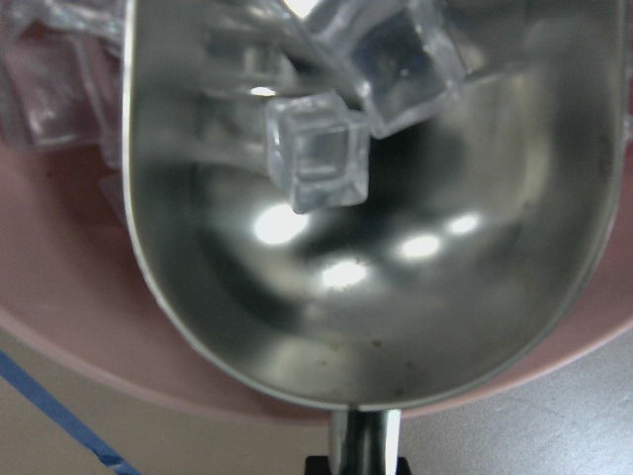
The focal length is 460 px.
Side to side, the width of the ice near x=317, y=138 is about 0.025 m.
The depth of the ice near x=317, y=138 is 0.108 m.
